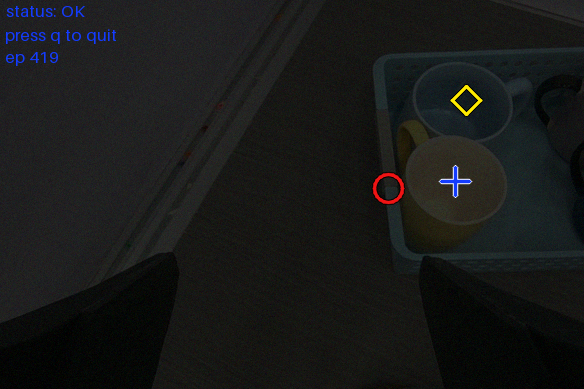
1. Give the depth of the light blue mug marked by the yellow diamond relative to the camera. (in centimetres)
About 41.9 cm
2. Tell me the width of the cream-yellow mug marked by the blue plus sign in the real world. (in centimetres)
About 8.4 cm
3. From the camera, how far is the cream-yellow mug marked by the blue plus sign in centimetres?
About 34.4 cm
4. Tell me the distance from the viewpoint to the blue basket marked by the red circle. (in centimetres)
About 35.2 cm
